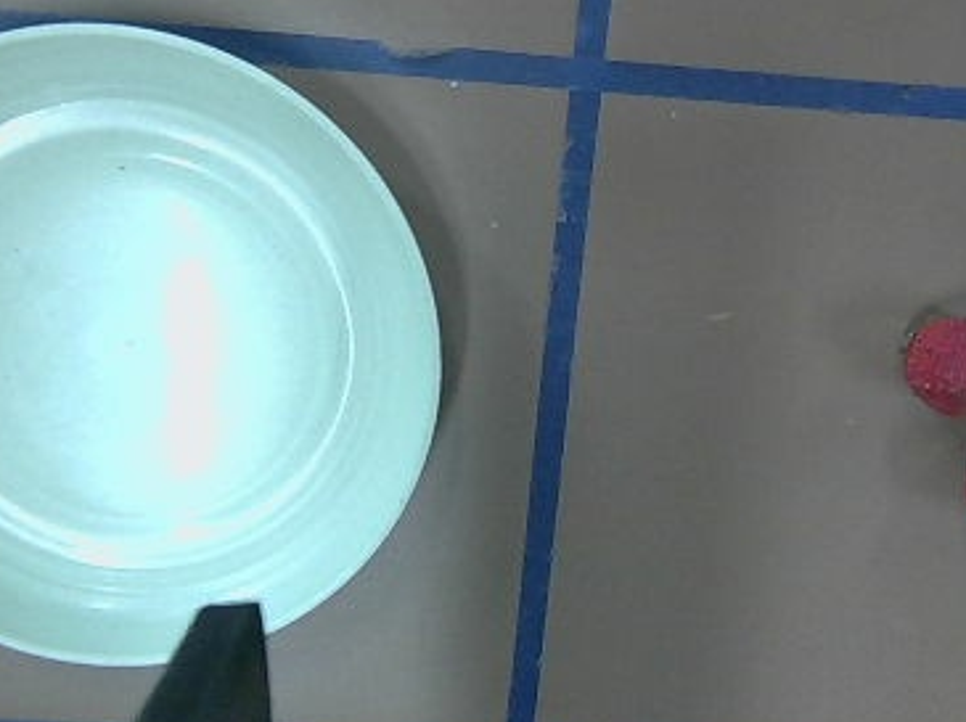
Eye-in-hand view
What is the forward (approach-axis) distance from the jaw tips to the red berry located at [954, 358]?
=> 23.1 centimeters
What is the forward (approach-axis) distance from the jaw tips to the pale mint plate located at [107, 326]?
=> 23.1 centimeters
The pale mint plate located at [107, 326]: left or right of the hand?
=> Left
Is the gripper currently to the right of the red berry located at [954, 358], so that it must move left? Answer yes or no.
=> No
